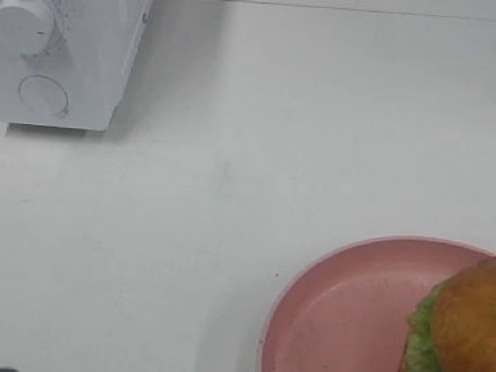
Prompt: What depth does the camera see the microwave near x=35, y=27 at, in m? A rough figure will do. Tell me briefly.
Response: Measured from the camera, the microwave near x=35, y=27 is 0.43m away.

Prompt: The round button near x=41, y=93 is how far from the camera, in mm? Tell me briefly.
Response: The distance from the camera to the round button near x=41, y=93 is 484mm.

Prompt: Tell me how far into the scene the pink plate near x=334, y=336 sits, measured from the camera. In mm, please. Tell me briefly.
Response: The pink plate near x=334, y=336 appears at a camera distance of 402mm.

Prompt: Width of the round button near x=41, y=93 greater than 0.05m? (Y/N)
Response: N

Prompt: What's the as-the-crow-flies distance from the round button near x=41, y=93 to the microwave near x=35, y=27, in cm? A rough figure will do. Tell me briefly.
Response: Taking depth into account, the round button near x=41, y=93 and the microwave near x=35, y=27 are 6cm apart.

